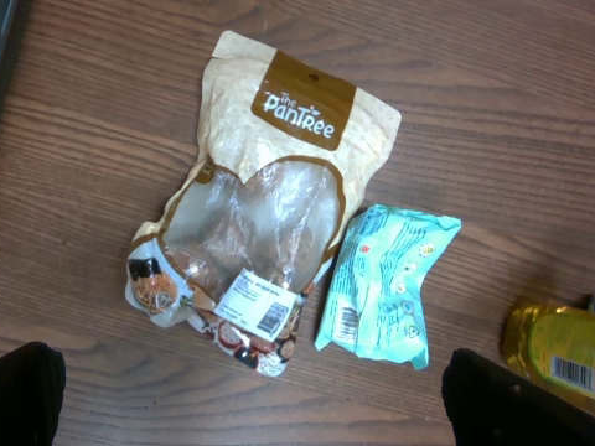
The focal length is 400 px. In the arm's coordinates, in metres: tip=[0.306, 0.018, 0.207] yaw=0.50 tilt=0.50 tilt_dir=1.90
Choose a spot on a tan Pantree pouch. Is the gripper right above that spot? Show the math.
Tan Pantree pouch: at (228, 260)
Going straight down, the gripper lands at: (223, 283)
Error right in the image ≈ 0.004 m
Error up in the image ≈ 0.016 m
Image right, in the arm's axes = (cos(yaw), sin(yaw)) = (cos(0.50), sin(0.50)) = (0.878, 0.479)
Image up, in the arm's axes = (-sin(yaw), cos(yaw)) = (-0.479, 0.878)
Move = error right × image right + error up × image up = 0.004 × (0.878, 0.479) + 0.016 × (-0.479, 0.878) = (-0.004, 0.016) m
Goal = tip + move = (0.306, 0.018) + (-0.004, 0.016) = (0.302, 0.034) m
Length of the move = √((-0.004)² + 0.016²) = 0.016 m
Lined up (within 0.02 m)? 0.016 < 0.02, so yes
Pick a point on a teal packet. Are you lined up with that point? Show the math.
Teal packet: at (399, 239)
Going straight down, the gripper lands at: (223, 283)
Error right in the image ≈ 0.126 m
Error up in the image ≈ 0.032 m
Image right, in the arm's axes = (cos(yaw), sin(yaw)) = (cos(0.50), sin(0.50)) = (0.878, 0.479)
Image up, in the arm's axes = (-sin(yaw), cos(yaw)) = (-0.479, 0.878)
Move = error right × image right + error up × image up = 0.126 × (0.878, 0.479) + 0.032 × (-0.479, 0.878) = (0.095, 0.088) m
Goal = tip + move = (0.306, 0.018) + (0.095, 0.088) = (0.401, 0.106) m
Length of the move = √(0.095² + 0.088²) = 0.129 m
Lined up (within 0.02 m)? 0.129 ≥ 0.02, so no
